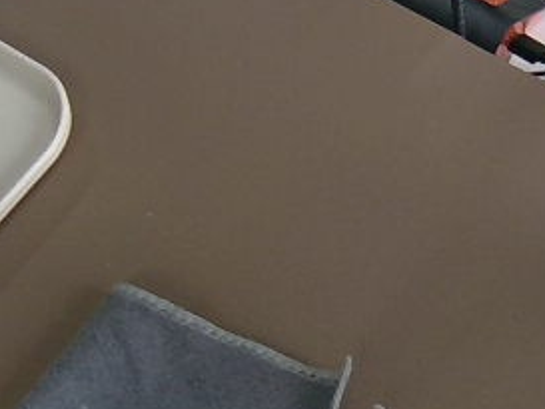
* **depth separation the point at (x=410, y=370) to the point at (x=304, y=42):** 0.079m.
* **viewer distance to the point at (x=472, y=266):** 0.364m.
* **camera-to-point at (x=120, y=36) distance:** 0.445m.
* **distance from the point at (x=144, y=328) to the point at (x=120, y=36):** 0.153m.
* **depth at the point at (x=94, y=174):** 0.412m.
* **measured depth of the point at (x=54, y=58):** 0.444m.
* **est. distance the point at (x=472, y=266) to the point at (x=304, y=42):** 0.134m.
